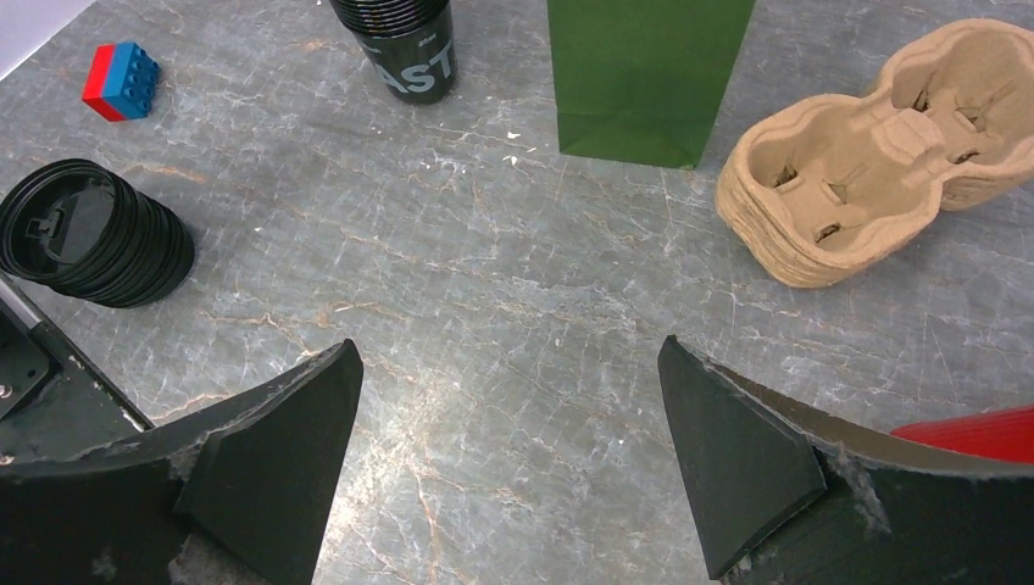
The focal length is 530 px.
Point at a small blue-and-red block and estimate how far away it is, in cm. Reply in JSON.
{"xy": [123, 70], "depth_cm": 48.1}
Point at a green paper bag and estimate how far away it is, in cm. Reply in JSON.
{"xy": [644, 51], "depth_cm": 31.2}
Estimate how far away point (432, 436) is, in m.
0.363
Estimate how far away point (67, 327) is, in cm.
42.8
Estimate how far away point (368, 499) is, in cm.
35.3
